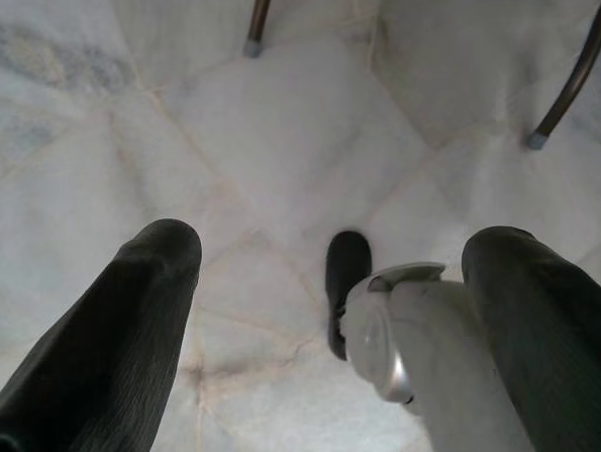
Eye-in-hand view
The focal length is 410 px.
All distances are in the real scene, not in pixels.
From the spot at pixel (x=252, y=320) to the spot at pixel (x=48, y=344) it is twenty inches.
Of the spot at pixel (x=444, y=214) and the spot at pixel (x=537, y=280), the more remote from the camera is the spot at pixel (x=444, y=214).
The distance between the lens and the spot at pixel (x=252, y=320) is twenty-two inches.
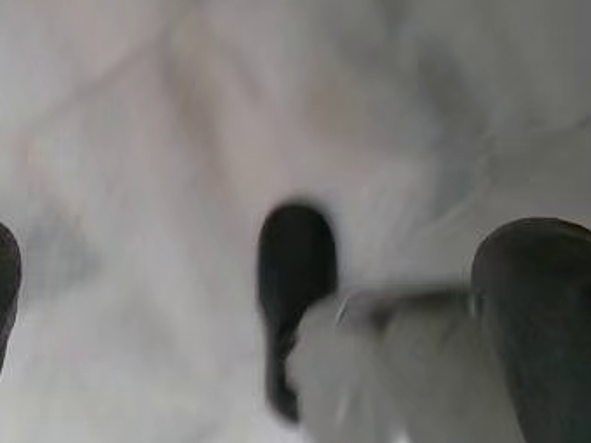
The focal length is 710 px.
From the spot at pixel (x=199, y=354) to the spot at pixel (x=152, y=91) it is eight inches.
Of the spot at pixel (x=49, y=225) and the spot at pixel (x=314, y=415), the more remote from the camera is the spot at pixel (x=49, y=225).
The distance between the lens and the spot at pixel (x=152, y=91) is twenty-two inches.
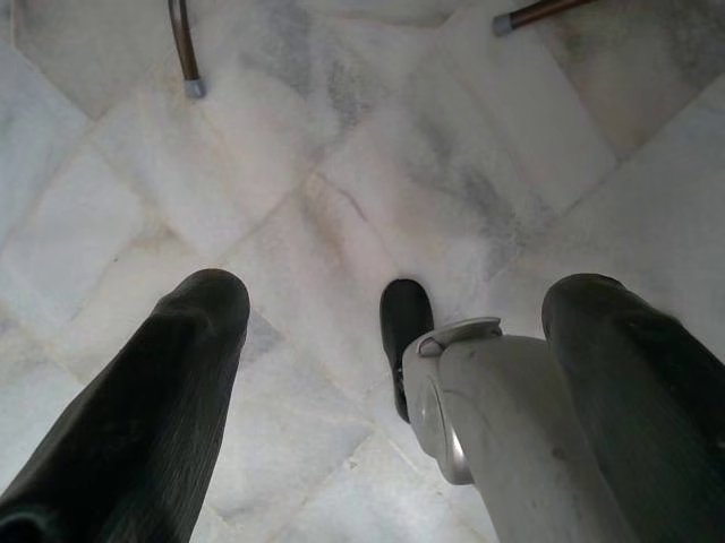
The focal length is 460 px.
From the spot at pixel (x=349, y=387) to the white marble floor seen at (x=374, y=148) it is twelve inches.
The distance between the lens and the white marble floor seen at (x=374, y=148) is twenty-three inches.
